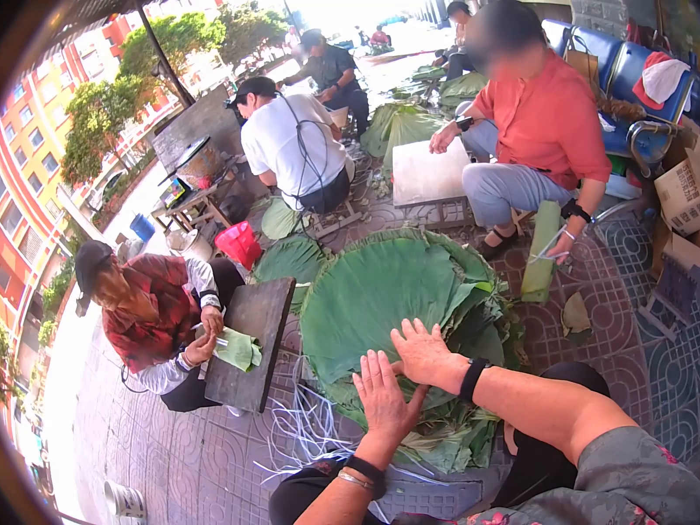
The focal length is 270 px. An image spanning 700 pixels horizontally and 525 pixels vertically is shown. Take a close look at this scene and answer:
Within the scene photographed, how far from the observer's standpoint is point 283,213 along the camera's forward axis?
5.828 feet

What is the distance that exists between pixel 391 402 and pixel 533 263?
2.121 feet

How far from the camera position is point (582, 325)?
0.670 m

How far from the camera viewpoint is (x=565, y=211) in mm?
643

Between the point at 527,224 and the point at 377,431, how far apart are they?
1129 millimetres

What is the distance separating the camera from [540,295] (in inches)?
26.70

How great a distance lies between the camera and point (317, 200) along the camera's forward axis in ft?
3.933

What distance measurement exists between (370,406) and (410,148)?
3.733 feet

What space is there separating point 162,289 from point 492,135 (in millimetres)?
1472

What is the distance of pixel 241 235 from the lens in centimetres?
148.9

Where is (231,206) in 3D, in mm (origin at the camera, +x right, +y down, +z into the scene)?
(-936, -432, 1934)

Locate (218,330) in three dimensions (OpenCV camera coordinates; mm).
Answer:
(-434, 217, 783)

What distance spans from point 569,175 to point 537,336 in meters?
0.596

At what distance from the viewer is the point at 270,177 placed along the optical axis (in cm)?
121.1

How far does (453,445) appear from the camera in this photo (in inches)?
25.16

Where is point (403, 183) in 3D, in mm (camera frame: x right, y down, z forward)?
(211, -320, 1042)

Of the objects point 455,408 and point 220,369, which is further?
point 220,369

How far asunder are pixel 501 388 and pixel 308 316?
1.516 feet

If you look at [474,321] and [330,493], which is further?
[474,321]

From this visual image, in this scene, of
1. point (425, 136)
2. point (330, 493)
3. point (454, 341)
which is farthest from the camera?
point (425, 136)

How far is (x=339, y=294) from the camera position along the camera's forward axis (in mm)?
621

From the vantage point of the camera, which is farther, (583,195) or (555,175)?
(555,175)

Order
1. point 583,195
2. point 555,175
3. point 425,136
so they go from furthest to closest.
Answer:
point 425,136
point 555,175
point 583,195
